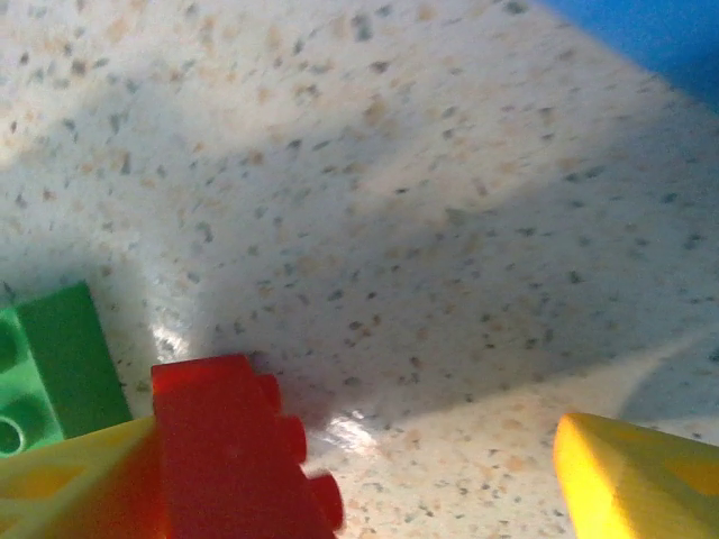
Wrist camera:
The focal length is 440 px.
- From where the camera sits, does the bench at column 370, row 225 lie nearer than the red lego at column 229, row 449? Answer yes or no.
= no
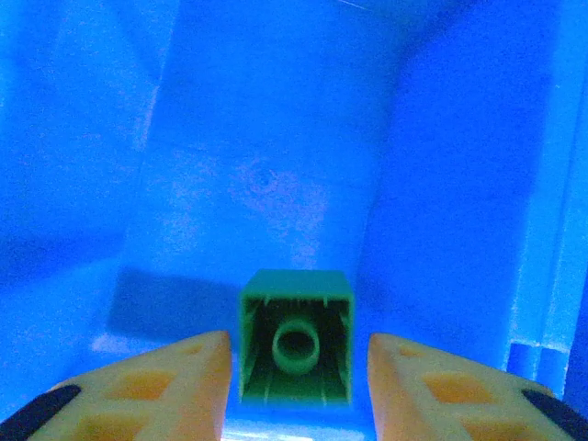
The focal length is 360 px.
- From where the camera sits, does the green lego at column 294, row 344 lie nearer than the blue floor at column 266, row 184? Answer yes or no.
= yes
